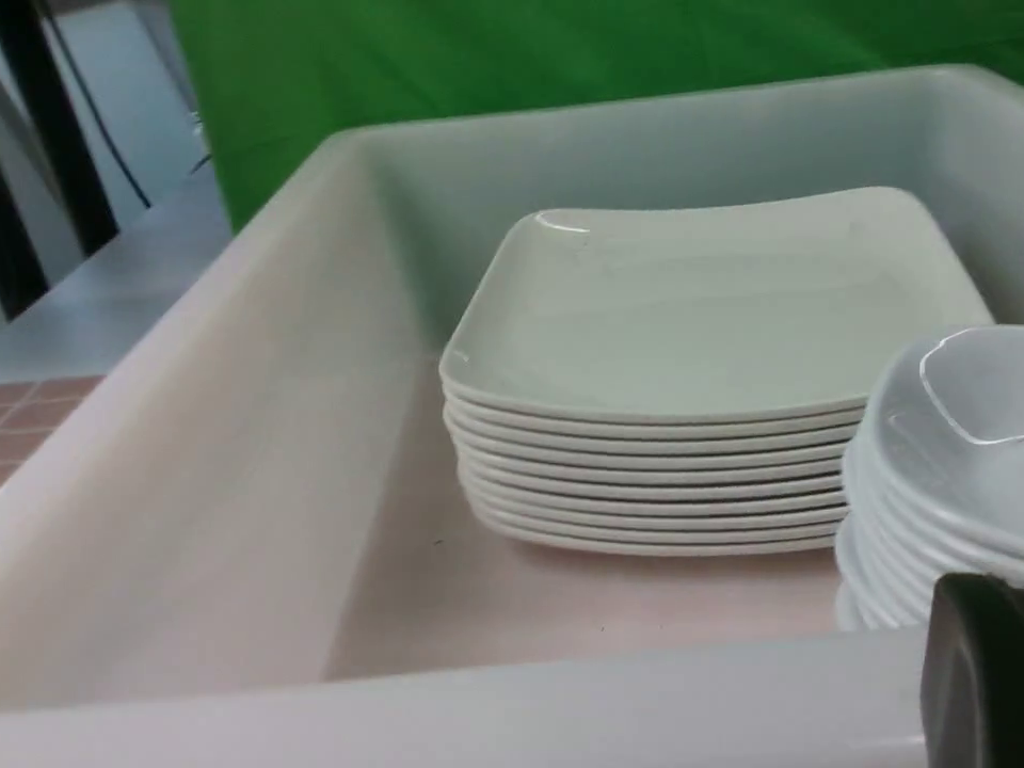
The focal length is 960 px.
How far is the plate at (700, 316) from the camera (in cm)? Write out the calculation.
Real span ≈ 23.5 cm
Edges: (457, 329), (976, 292)
Span in the image = √((976 − 457)² + (329 − 292)²) = 520 px
Depth = focal length × real span ÷ span in the image = 960 × 23.5 ÷ 520 = 43.4 cm
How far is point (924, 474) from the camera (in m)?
0.264
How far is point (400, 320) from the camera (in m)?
0.551
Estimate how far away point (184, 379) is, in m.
0.302
